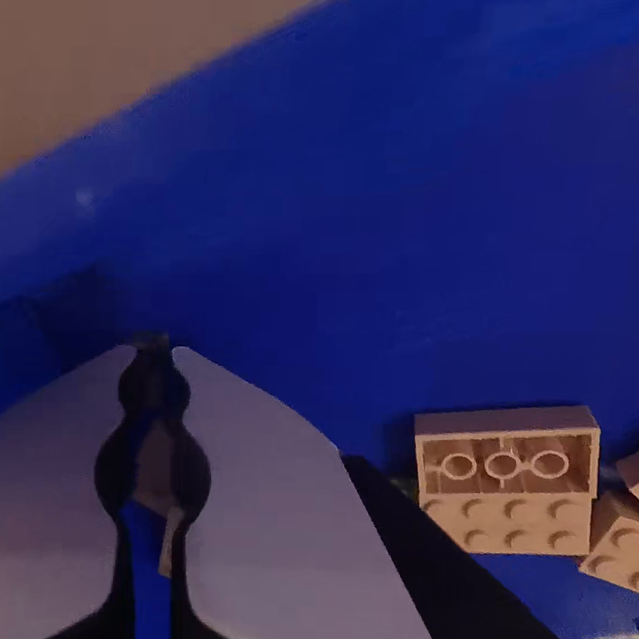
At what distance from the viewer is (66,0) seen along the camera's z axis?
0.119 m

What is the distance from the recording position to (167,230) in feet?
0.445

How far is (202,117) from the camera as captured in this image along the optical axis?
0.119 ft

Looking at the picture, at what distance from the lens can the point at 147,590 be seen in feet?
0.540
